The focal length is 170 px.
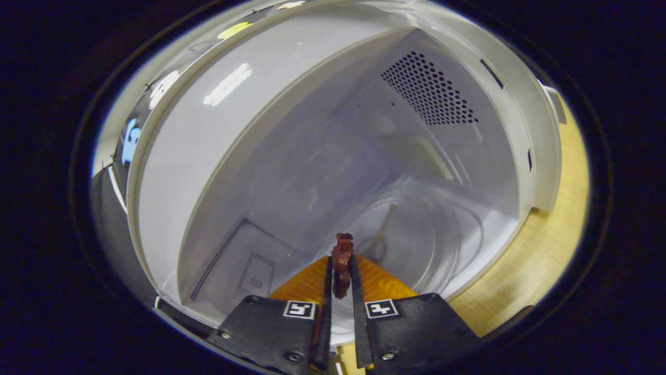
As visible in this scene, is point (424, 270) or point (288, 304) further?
point (424, 270)

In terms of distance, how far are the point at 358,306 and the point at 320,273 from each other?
0.045 meters

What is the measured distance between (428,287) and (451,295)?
0.093 ft

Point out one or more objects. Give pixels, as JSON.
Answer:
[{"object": "glass turntable", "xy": [416, 234]}]

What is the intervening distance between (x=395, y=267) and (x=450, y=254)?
0.070 metres

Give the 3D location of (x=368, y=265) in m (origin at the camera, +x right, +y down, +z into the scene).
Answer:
(0.025, 0.066, 0.115)

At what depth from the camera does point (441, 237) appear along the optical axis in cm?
14.6

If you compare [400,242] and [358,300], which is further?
[400,242]

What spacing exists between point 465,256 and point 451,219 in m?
0.057

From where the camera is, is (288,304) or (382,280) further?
(382,280)

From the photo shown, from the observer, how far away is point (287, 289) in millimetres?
80

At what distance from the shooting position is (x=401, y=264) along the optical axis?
0.164 m

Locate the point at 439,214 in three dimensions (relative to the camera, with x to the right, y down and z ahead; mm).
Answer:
(124, 33, 170)

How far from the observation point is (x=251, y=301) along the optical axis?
57mm

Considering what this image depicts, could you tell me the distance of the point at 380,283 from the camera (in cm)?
8.9

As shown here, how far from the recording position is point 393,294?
7.5 centimetres

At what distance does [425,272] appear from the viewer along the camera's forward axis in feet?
0.431

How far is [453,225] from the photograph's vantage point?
5.63 inches
